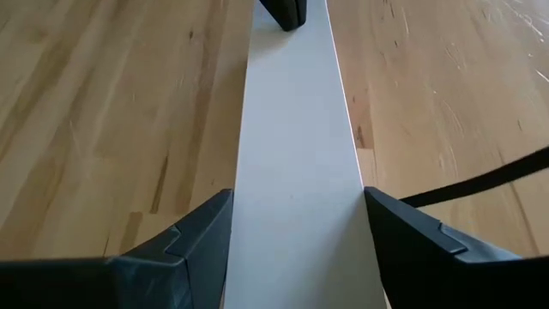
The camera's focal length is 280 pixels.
If a wipe transition reveals the image starting from the left edge, is the gripper revealed after or before the thin black strip at [533, 163]?
[a] before [b] after
Answer: [a]
Project the centers of the thin black strip at [533, 163] and the white strip at [304, 264] onto the image's horizontal axis. Which end of the resulting interval, right or left, comes from the thin black strip at [533, 163]?
[a] right [b] left
Answer: [a]
